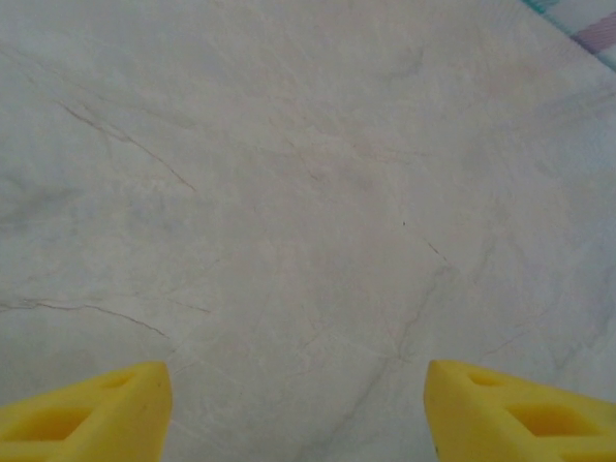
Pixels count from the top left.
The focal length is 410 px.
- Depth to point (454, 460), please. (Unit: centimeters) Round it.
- 8 centimeters
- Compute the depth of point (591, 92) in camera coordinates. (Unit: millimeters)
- 502 millimeters
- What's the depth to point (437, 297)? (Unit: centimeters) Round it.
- 23 centimeters
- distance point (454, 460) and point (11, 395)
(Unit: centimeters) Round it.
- 11 centimeters
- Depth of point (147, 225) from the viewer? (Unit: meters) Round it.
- 0.14 meters
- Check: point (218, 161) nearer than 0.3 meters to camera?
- Yes
